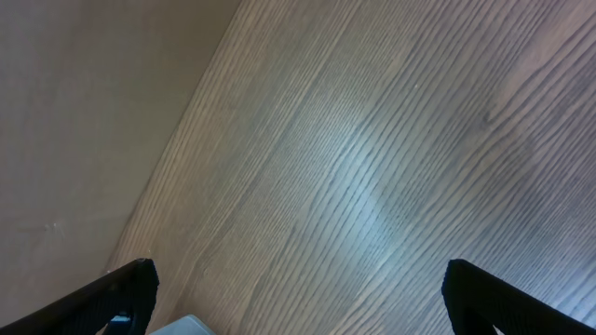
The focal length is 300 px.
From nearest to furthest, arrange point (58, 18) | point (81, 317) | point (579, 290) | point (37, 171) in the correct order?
1. point (81, 317)
2. point (58, 18)
3. point (579, 290)
4. point (37, 171)

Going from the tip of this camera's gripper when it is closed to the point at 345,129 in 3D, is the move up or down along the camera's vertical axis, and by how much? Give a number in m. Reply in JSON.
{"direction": "up", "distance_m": 0.083}

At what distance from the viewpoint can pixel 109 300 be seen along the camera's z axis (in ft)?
0.24

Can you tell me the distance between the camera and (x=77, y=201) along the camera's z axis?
42.2 cm

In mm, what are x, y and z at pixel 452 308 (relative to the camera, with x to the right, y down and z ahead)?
(47, 43, 90)

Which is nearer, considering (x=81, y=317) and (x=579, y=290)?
(x=81, y=317)

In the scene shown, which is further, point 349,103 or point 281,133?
point 281,133

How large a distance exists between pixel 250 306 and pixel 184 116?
0.31 m

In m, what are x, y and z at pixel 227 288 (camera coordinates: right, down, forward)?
(-0.103, 0.186, 0.461)

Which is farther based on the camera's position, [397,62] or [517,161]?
[397,62]

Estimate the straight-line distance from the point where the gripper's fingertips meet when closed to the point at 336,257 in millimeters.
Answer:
324

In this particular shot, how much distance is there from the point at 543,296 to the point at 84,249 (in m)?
0.63

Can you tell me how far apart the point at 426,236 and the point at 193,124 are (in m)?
0.38

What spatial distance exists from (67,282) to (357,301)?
0.47 m

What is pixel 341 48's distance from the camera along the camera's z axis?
40.1 centimetres

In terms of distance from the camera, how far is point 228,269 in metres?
0.46

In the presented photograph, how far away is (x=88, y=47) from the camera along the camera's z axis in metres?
0.32

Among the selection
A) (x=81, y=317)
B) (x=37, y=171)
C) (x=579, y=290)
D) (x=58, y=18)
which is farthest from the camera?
(x=37, y=171)

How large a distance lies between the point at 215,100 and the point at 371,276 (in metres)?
0.34

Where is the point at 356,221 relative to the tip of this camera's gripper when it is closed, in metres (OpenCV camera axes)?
(0.079, 0.038, 0.299)

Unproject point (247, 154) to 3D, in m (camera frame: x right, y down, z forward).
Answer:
(-0.071, -0.017, 0.449)

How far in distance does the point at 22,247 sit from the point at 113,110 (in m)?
0.22

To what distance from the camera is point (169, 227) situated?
501 millimetres

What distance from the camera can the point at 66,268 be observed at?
47.7 cm

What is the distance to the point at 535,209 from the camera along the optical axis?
0.33 metres

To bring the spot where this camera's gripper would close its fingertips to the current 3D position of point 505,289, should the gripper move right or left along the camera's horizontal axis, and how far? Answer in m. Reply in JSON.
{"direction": "right", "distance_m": 0.050}

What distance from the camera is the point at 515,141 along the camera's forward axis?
33.3 cm
